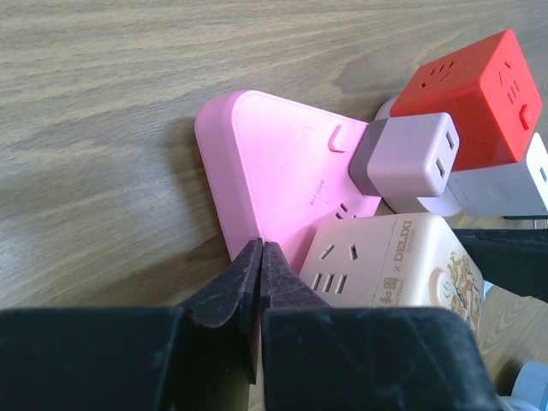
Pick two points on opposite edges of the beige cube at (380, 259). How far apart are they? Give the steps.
Physical size ≈ 7.4 cm
Opposite edges: (312, 243), (483, 285)
Apparent size = √((483 - 312)² + (285 - 243)²) = 176 px
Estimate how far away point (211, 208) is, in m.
0.18
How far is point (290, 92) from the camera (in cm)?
21.4
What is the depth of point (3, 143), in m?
0.13
